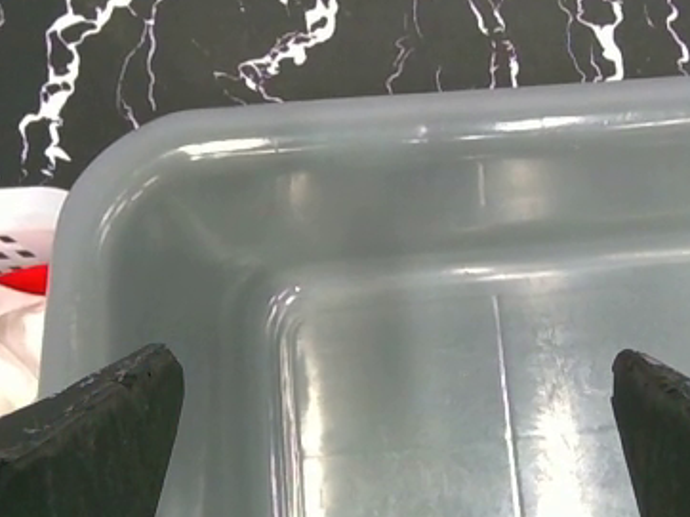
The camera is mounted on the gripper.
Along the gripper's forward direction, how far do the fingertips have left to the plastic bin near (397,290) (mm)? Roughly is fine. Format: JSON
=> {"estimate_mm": 144}
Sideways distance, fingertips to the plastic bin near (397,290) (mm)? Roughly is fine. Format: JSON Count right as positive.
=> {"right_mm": -5}
